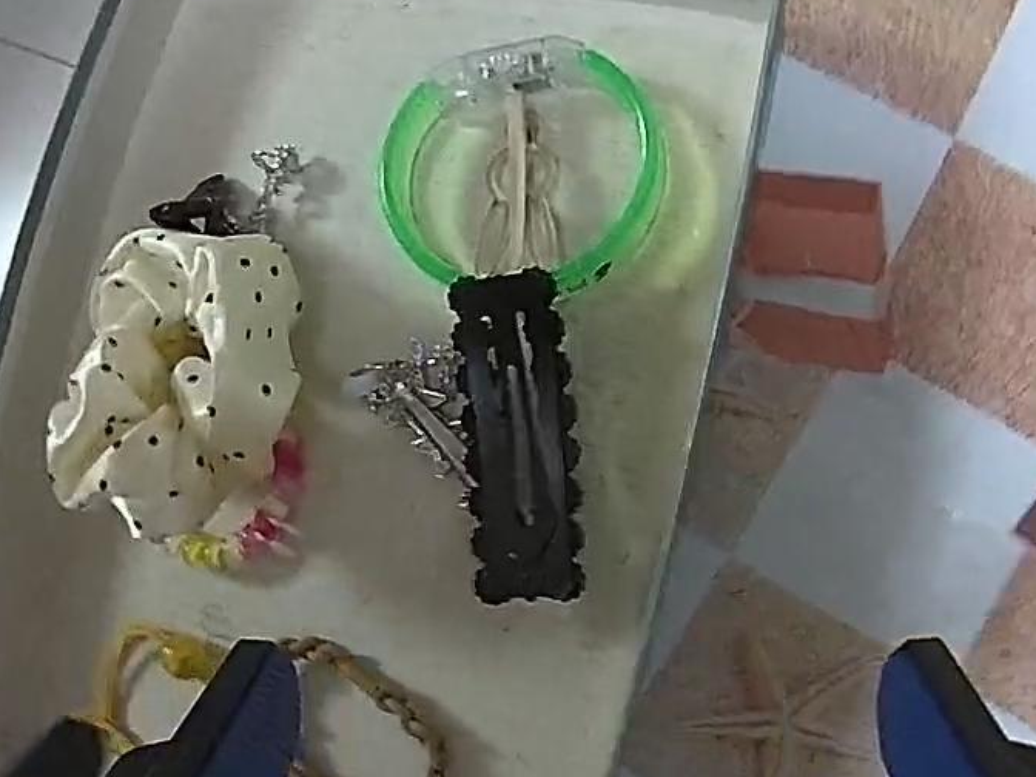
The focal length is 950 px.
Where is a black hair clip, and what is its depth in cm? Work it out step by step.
Pixel: (512, 364)
Endpoints: (503, 276), (533, 598)
Apparent span = sqrt((533 - 503)^2 + (598 - 276)^2) = 323 px
Actual span: about 7.9 cm
Depth = focal length * actual span / apparent span = 950 * 7.9 / 323 = 23.2 cm
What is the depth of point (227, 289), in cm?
21.7
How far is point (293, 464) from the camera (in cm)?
25.7
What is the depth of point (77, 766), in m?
0.150
